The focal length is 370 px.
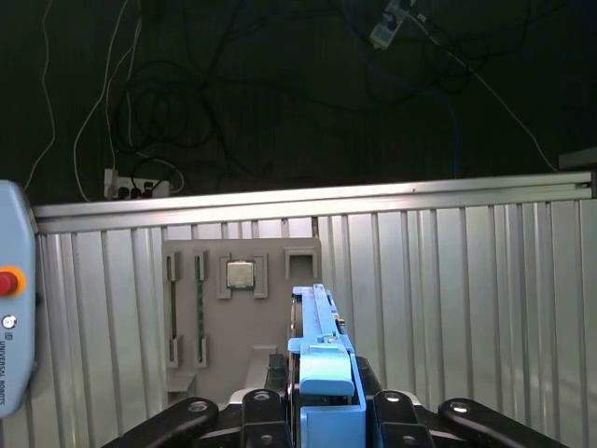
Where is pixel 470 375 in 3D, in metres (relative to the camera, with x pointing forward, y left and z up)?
(0.502, -0.236, -0.201)

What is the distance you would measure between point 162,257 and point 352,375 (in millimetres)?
393

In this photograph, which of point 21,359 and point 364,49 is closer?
point 21,359

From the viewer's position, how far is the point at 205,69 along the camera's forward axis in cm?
130.2

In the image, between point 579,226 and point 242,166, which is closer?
point 579,226

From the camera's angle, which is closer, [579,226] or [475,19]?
[579,226]

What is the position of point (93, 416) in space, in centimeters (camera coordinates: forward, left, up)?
(49.4, 27.7, -25.4)

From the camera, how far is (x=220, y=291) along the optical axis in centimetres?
47.2

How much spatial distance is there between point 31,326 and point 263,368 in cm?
29.8

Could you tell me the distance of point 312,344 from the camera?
0.139 metres

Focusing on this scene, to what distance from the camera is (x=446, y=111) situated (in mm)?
1325

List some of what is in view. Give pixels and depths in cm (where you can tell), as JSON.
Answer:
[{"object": "disk", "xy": [296, 322]}, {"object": "grey fixture tray", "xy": [238, 318], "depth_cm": 48.1}, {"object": "chip", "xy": [240, 273], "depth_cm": 46.9}]

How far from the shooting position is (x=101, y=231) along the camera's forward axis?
1.594ft

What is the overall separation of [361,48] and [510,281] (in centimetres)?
107.9

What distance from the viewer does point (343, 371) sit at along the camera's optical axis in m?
0.119

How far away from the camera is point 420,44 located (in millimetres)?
1307

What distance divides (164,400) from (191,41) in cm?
121.9

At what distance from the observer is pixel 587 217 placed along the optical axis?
500 mm
